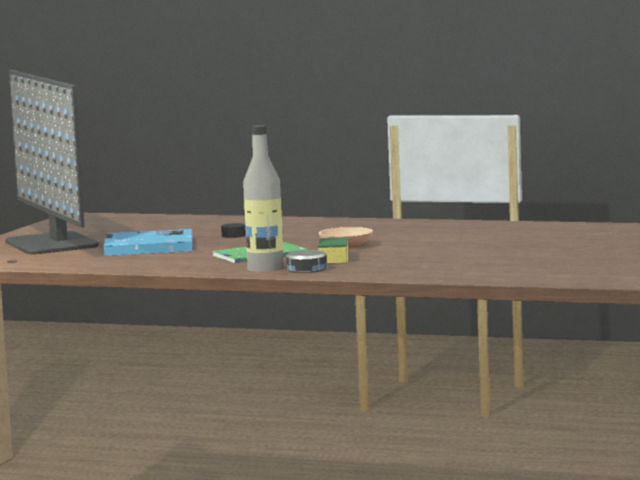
The maximum extent of the bottle seen at (263, 209) is roughly 30 cm.
The bottle seen at (263, 209) measures 7 cm across.
